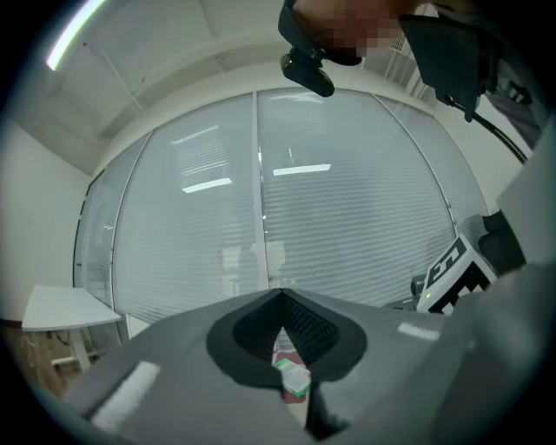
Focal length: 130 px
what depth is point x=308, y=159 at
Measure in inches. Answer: Somewhere near 21.5 inches.
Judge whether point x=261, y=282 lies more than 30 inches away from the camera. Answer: No.
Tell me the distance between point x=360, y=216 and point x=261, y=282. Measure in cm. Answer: Looks like 44.3 centimetres.
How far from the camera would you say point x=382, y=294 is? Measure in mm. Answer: Approximately 381 millimetres.
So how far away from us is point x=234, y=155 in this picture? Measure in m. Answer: About 0.583 metres.
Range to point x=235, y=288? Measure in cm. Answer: The camera is 42.7 centimetres from point x=235, y=288.
